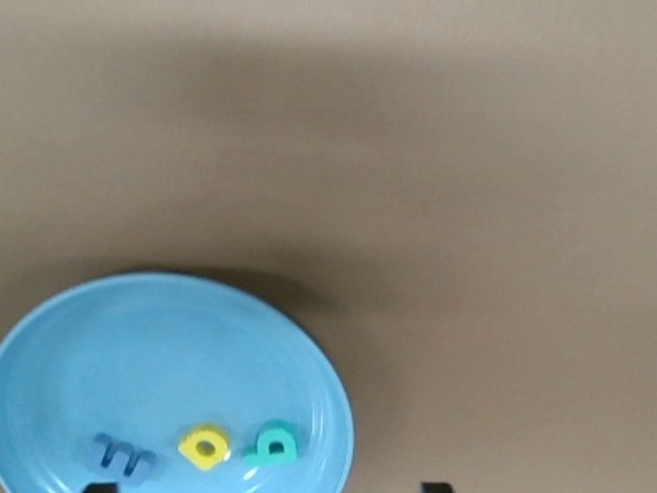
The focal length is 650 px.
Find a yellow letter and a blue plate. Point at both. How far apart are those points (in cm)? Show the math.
Yellow letter: pixel (205, 446), depth ≈ 37.1 cm
Blue plate: pixel (105, 355), depth ≈ 35.0 cm
Difference across the image ≈ 7.5 cm
Depth difference = 37.1 - 35.0 = 2.1 cm
Straight-line distance = √(difference across the image² + depth difference²) = √(7.5² + 2.1²) = 7.8 cm
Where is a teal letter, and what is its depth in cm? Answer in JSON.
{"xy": [276, 445], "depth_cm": 37.3}
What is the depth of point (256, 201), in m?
0.322
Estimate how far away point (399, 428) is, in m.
0.378
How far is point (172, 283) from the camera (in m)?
0.331
